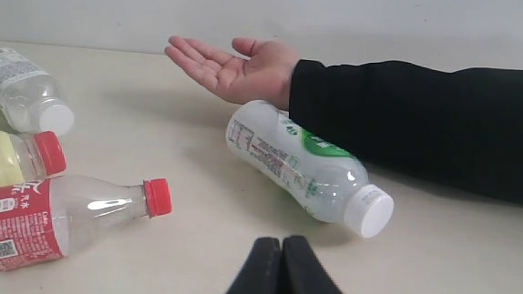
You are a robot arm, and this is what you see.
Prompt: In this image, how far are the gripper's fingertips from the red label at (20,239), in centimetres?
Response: 26.9 centimetres

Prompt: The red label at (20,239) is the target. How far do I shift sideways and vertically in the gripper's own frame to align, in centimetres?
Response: 17.8 centimetres left, then 9.9 centimetres down

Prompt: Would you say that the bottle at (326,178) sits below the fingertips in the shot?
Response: no

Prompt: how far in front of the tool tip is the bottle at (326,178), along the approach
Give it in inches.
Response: 8.8 inches

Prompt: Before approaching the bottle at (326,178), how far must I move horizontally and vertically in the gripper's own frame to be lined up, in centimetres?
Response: 4.2 centimetres right, then 7.4 centimetres down

